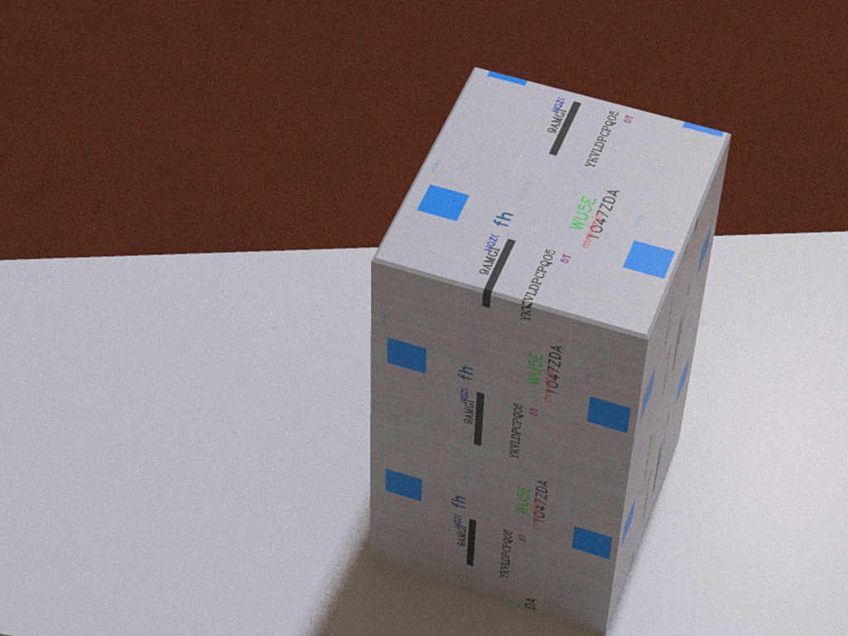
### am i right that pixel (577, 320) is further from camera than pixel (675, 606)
No

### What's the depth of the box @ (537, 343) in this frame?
52.2 centimeters

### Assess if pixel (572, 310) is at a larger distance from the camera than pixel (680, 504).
No

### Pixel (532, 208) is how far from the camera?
53.4 centimeters

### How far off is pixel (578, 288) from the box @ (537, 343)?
1.7 centimeters

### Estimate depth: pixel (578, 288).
51.6 centimeters

